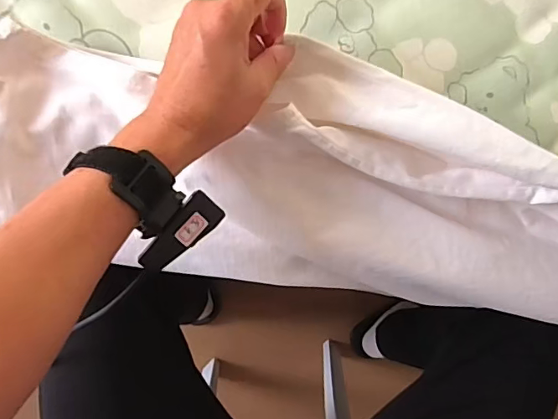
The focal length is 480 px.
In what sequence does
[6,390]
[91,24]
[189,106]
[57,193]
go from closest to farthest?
1. [6,390]
2. [57,193]
3. [189,106]
4. [91,24]

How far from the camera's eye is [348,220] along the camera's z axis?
0.418m

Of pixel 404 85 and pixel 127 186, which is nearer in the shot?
pixel 127 186

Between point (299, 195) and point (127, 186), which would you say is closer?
point (127, 186)

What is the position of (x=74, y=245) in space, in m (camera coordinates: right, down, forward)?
(-0.122, 0.023, 0.300)

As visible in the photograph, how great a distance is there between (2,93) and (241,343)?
75.9 centimetres

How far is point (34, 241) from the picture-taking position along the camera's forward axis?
290 mm

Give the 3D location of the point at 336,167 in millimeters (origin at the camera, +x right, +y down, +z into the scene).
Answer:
(54, -38, 443)

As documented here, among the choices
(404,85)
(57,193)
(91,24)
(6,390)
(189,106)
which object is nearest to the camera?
(6,390)

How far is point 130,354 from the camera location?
471 mm

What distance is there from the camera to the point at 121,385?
1.529 feet

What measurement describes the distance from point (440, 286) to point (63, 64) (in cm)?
37.9

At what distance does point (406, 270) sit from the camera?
1.377 ft

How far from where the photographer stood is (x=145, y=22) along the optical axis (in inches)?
18.39

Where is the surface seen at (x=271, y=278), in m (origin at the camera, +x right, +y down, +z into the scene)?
(-0.006, 0.065, 0.444)

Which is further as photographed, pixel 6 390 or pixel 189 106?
pixel 189 106

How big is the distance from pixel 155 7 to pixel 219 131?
17.7 cm

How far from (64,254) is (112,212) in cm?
3.9

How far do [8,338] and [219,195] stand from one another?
199 millimetres

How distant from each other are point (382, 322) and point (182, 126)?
2.124ft

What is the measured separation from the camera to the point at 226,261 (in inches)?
17.49

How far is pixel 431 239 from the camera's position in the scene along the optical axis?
42.2 centimetres

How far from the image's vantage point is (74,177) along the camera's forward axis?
0.318 meters
